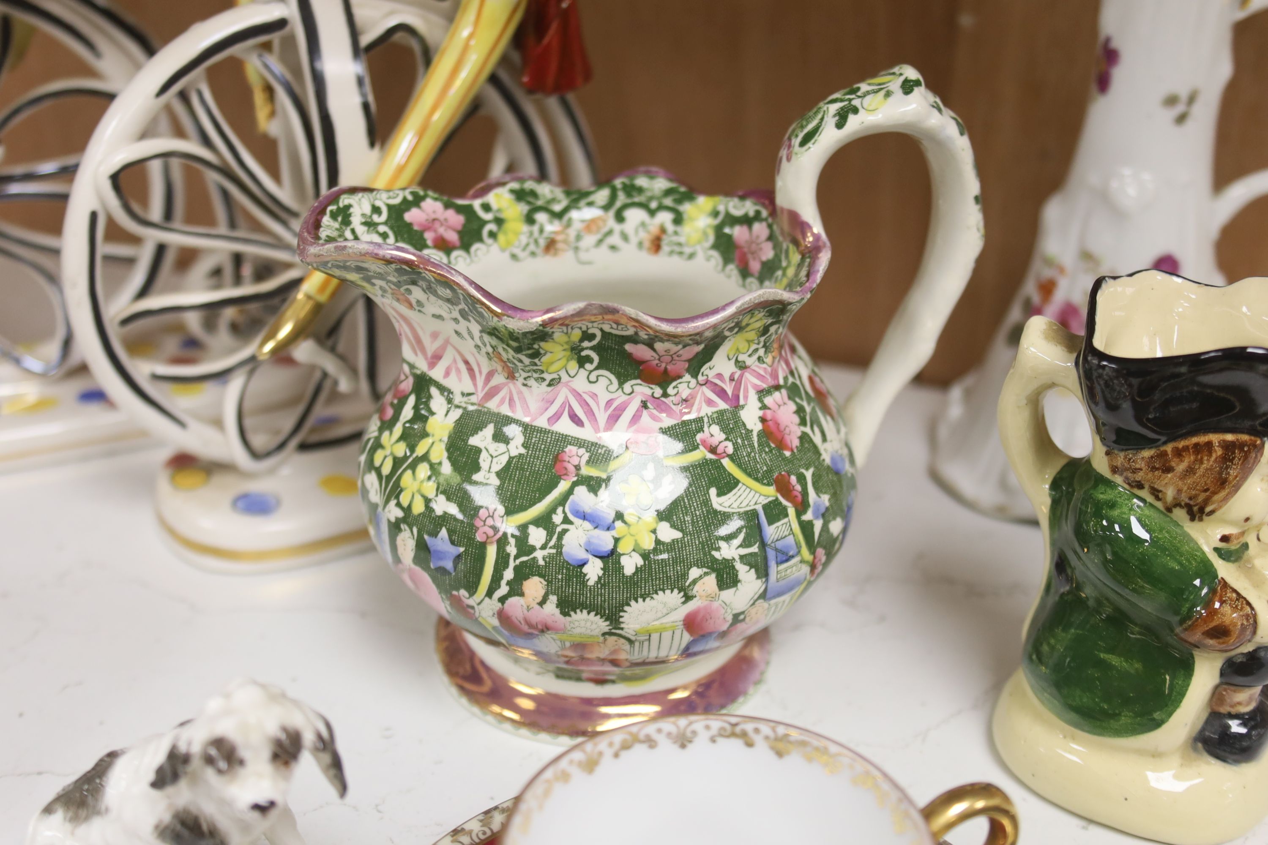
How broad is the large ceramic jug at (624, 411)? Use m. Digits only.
0.185

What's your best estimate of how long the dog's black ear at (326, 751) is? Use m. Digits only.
0.019

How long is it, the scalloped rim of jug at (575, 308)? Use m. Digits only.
0.119

